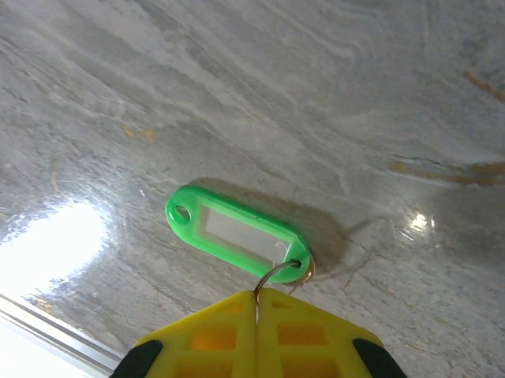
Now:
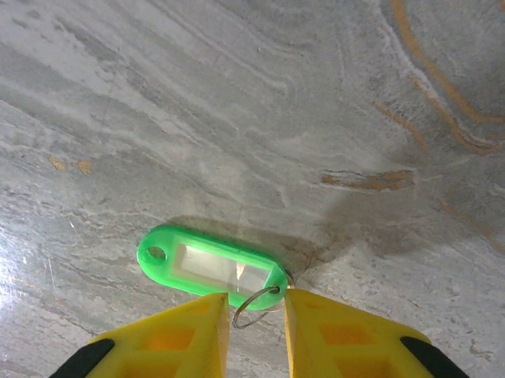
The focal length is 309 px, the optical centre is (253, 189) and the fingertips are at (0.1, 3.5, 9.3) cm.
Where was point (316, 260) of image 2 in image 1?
[376, 256]
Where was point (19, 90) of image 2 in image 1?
[97, 61]
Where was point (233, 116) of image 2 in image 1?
[291, 89]
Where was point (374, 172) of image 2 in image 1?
[459, 163]
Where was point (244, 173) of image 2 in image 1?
[300, 152]
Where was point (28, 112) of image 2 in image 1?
[105, 82]
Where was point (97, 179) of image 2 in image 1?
[161, 149]
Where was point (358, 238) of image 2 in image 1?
[431, 238]
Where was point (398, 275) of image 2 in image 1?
[480, 289]
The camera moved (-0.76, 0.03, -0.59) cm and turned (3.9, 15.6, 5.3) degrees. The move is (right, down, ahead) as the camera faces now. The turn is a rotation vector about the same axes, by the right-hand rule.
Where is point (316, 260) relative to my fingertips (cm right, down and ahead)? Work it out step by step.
Match in image 1: (376, 256)
Lens distortion: small
With the camera's turn undone = (376, 256) rotated by (-3.9, -15.6, -5.3) degrees = (293, 266)
Parallax in x = 293 − 316 = -23 px
Pixels from centre = 293 − 253 = 40 px
Depth = (focal length × move right − pixels from centre × move ahead) ÷ parallax = (309 × (-0.76) − 40 × (-0.59)) ÷ (-23) = (-234.84 − (-23.6)) ÷ (-23) = -211.24 ÷ (-23) = 9.2 cm
Right of the camera = (x − centre x) × depth ÷ focal length = (316 − 253) × 9.2 ÷ 309 = 1.9 cm
Down from the camera = (y − centre y) × depth ÷ focal length = (260 − 189) × 9.2 ÷ 309 = 2.1 cm
From the fingertips = (right, down, depth) − fingertips = (1.9, 2.1, 9.2) − (0.1, 3.5, 9.3) = (1.8, -1.4, -0.1) cm
Would the fingertips close on that exact spot? maybe
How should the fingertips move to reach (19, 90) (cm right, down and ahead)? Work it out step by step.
Match in image 1: (97, 61)
Lens distortion: small
With the camera's turn undone = (97, 61) rotated by (-3.9, -15.6, -5.3) degrees = (-36, 83)
Parallax in x = -36 − 19 = -55 px
Pixels from centre = -36 − 253 = -289 px
Depth = (focal length × move right − pixels from centre × move ahead) ÷ parallax = (309 × (-0.76) − (-289) × (-0.59)) ÷ (-55) = (-234.84 − 170.51) ÷ (-55) = -405.35 ÷ (-55) = 7.4 cm
Right of the camera = (x − centre x) × depth ÷ focal length = (19 − 253) × 7.4 ÷ 309 = -5.6 cm
Down from the camera = (y − centre y) × depth ÷ focal length = (90 − 189) × 7.4 ÷ 309 = -2.4 cm
From the fingertips = (right, down, depth) − fingertips = (-5.6, -2.4, 7.4) − (0.1, 3.5, 9.3) = (-5.7, -5.9, -1.9) cm
Would the fingertips close on that exact spot? no
